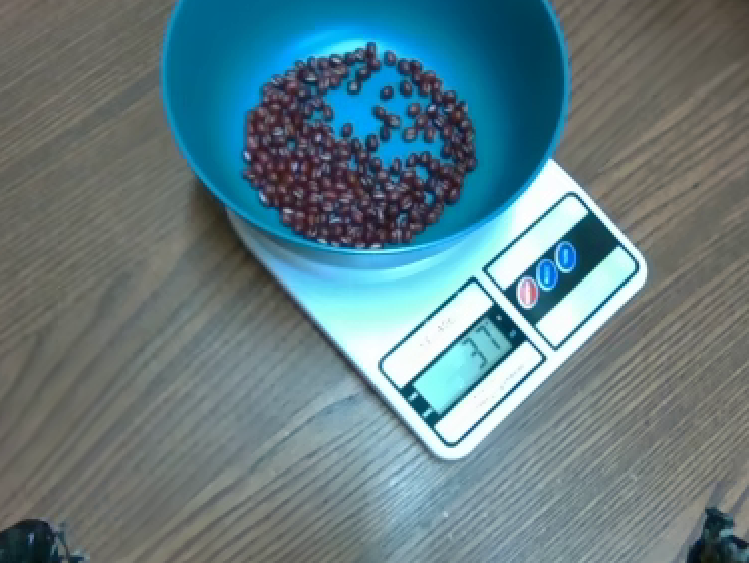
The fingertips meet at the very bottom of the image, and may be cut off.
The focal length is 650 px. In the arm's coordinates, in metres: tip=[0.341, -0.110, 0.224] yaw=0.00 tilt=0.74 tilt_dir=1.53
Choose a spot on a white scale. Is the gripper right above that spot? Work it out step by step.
White scale: at (456, 326)
Spot straight below the gripper: (361, 530)
Gap right in the picture ≈ 0.045 m
Gap up in the picture ≈ 0.097 m
Picture right, in the arm's axes = (cos(yaw), sin(yaw)) = (cos(0.00), sin(0.00)) = (1.000, 0.000)
Picture up, in the arm's axes = (-sin(yaw), cos(yaw)) = (0.000, 1.000)
Move = gap right * picture right + gap up * picture up = 0.045 * (1.000, 0.000) + 0.097 * (0.000, 1.000) = (0.045, 0.097) m
Goal = tip + move = (0.341, -0.110) + (0.045, 0.097) = (0.386, -0.013) m
Length of the move = sqrt(0.045^2 + 0.097^2) = 0.107 m
Lined up (within 0.02 m)? 0.107 >= 0.02, so no
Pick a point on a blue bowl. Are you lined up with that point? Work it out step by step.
Blue bowl: at (462, 17)
Spot straight below the gripper: (361, 530)
Gap right in the picture ≈ 0.044 m
Gap up in the picture ≈ 0.237 m
Picture right, in the arm's axes = (cos(yaw), sin(yaw)) = (cos(0.00), sin(0.00)) = (1.000, 0.000)
Picture up, in the arm's axes = (-sin(yaw), cos(yaw)) = (0.000, 1.000)
Move = gap right * picture right + gap up * picture up = 0.044 * (1.000, 0.000) + 0.237 * (0.000, 1.000) = (0.044, 0.237) m
Goal = tip + move = (0.341, -0.110) + (0.044, 0.237) = (0.385, 0.127) m
Length of the move = sqrt(0.044^2 + 0.237^2) = 0.241 m
Lined up (within 0.02 m)? 0.241 >= 0.02, so no
